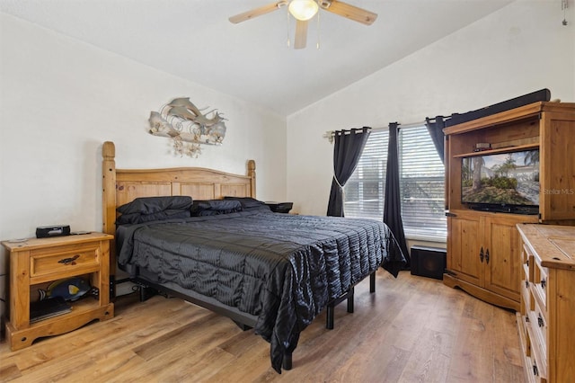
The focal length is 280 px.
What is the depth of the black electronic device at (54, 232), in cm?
229.7
